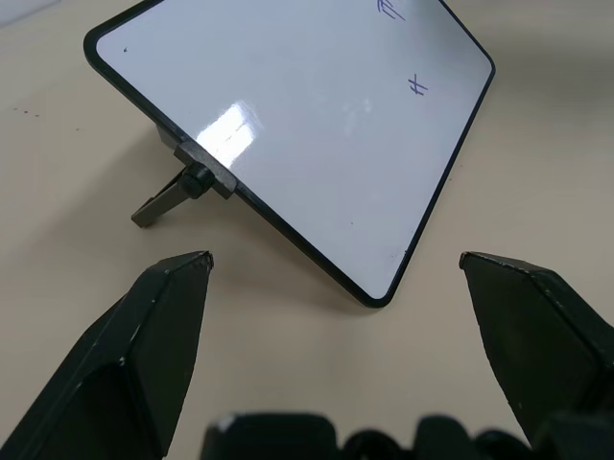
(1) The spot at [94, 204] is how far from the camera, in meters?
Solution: 0.26 m
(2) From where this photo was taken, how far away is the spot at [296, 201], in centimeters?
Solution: 20 cm
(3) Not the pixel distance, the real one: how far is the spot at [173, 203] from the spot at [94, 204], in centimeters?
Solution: 10 cm
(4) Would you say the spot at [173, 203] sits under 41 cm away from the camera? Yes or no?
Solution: yes
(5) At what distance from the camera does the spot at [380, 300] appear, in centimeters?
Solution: 21 cm
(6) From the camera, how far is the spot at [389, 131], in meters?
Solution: 0.25 m
